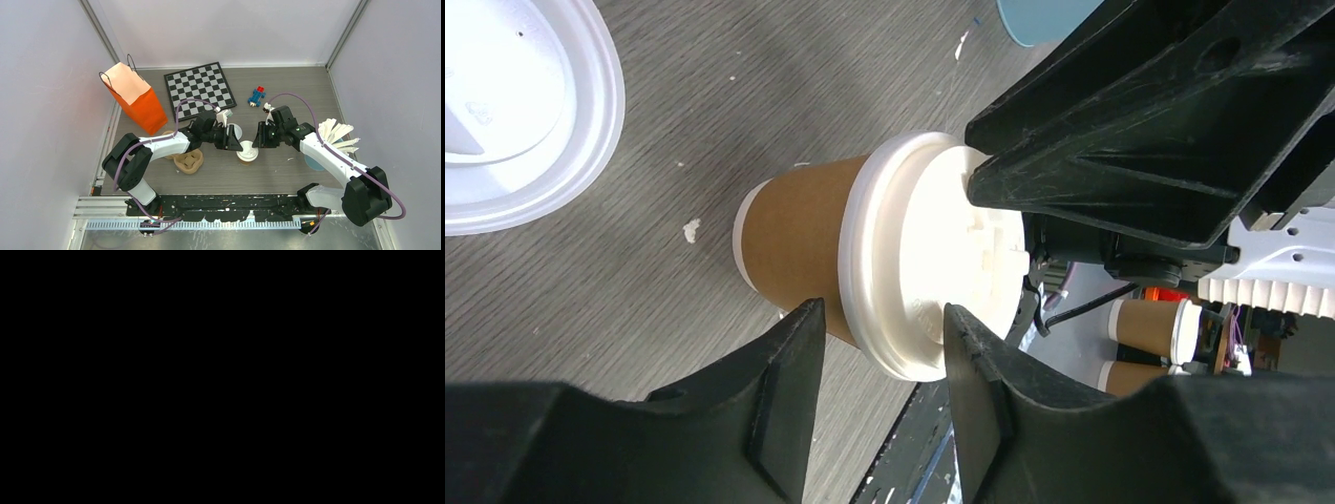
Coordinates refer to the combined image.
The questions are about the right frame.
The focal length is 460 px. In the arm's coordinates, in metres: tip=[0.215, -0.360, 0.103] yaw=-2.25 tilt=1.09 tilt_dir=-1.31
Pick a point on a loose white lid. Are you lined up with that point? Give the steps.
Loose white lid: pixel (509, 105)
Where the gripper would land if lowered straight down: (882, 309)
Error right in the image ≈ -0.081 m
Error up in the image ≈ 0.063 m
Image right, in the arm's axes = (cos(yaw), sin(yaw)) = (cos(-2.25), sin(-2.25)) = (-0.628, -0.778)
Image up, in the arm's axes = (-sin(yaw), cos(yaw)) = (0.778, -0.628)
Move = error right · image right + error up · image up = -0.081 · (-0.628, -0.778) + 0.063 · (0.778, -0.628) = (0.100, 0.023) m
New position = tip + move = (0.215, -0.360) + (0.100, 0.023) = (0.315, -0.337) m
Distance to move = √(0.100² + 0.023²) = 0.103 m
Lined up (within 0.02 m)? 0.103 ≥ 0.02, so no
